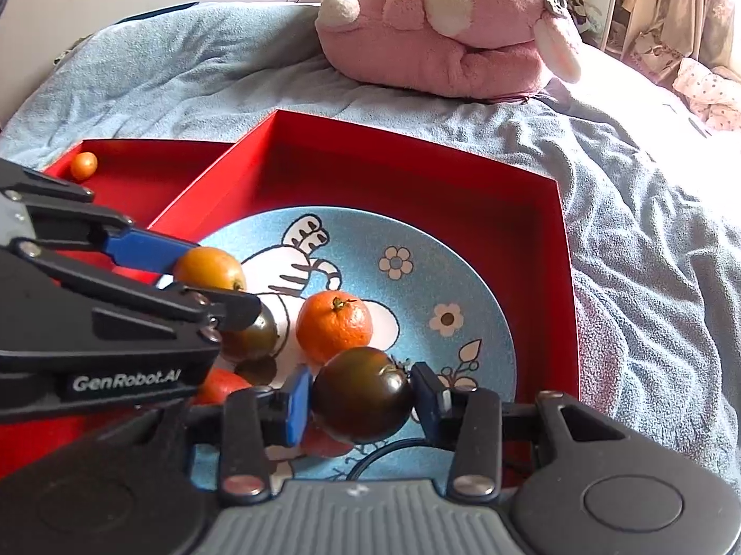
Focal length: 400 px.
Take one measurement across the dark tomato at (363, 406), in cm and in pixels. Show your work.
Real span ≈ 3.3 cm
Endpoints: (346, 349), (374, 441)
Span in the image = √((374 − 346)² + (441 − 349)²) = 96 px
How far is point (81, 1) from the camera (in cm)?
131.1
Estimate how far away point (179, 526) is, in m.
0.043
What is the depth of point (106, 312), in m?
0.079
